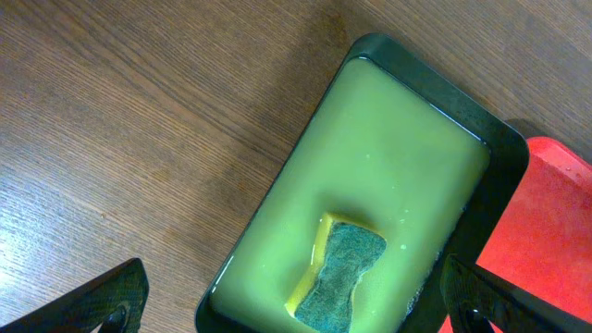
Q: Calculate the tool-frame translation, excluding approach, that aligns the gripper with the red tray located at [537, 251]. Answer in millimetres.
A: 254 to the right; 145 down
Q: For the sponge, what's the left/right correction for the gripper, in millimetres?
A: 43 to the right
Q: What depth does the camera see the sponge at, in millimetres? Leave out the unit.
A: 247
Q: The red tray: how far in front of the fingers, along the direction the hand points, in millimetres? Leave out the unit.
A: 172
